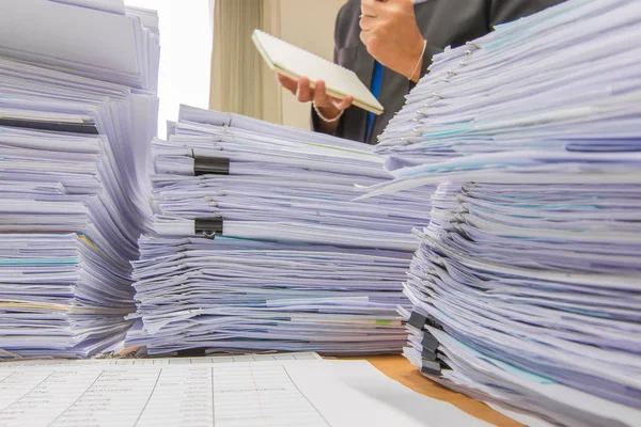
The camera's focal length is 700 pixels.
Measure how much further back the stack of documents at pixel (x=270, y=243) is relative to the spot at pixel (x=619, y=361). [meters] Just the number.

0.239

Measure how much further back the open notebook at pixel (x=314, y=70) is relative to the spot at pixel (x=53, y=29). [meters] Just the number.

0.299

Say the depth of the spot at pixel (x=207, y=296). [meters] Just the number.

0.704

Where along the depth axis is the spot at pixel (x=99, y=16), counting from the camera? [meters] Just the number.

0.698

